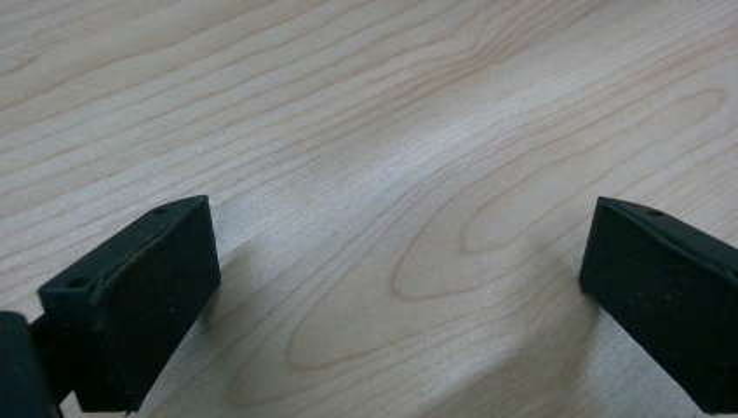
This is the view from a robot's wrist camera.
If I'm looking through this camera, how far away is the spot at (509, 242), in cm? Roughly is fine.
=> 10 cm.
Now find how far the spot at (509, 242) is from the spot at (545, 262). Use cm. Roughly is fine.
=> 1 cm.
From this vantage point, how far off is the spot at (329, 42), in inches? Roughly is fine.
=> 5 in.
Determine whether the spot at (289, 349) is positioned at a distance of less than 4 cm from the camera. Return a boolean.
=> False
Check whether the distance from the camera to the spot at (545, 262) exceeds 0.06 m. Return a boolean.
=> True
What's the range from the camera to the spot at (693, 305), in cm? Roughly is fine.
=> 6 cm.
